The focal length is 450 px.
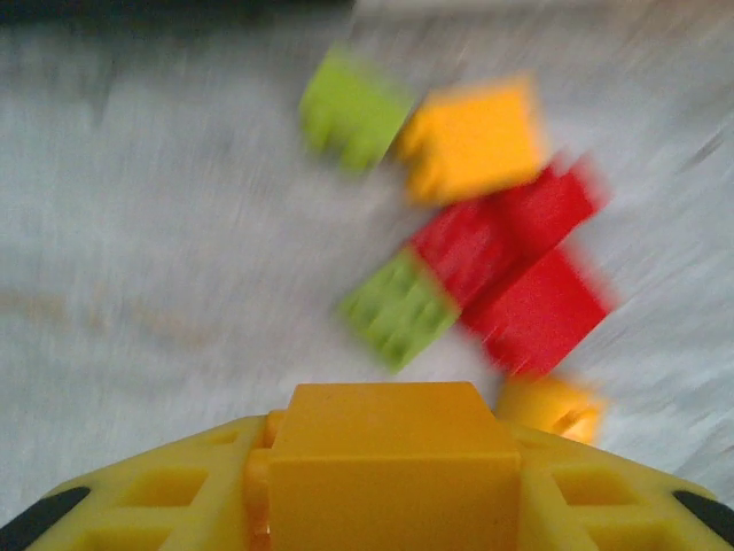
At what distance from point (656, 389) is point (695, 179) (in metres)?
0.095

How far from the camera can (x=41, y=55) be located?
0.515 feet

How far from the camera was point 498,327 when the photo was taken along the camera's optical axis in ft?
0.495

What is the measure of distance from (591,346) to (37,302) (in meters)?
0.213

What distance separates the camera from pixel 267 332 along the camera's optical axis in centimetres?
16.8

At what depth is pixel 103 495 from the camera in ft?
0.202

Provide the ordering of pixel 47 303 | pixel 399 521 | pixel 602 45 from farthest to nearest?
pixel 602 45 → pixel 47 303 → pixel 399 521

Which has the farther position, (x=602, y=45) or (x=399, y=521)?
(x=602, y=45)

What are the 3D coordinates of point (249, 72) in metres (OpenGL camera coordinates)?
(-0.046, 0.077, -0.169)

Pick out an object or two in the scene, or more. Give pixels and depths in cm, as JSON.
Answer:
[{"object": "orange-yellow brick", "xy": [390, 417], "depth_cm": 7.7}]

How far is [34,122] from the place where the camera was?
0.156 metres

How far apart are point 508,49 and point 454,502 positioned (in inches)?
7.11

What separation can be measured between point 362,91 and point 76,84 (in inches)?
4.10

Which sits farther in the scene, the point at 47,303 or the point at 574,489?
the point at 47,303

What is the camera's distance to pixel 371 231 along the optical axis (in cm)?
17.5

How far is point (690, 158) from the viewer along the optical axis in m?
0.200

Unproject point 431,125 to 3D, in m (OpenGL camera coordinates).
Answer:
(0.019, 0.049, -0.147)

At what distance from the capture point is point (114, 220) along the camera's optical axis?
0.160 m
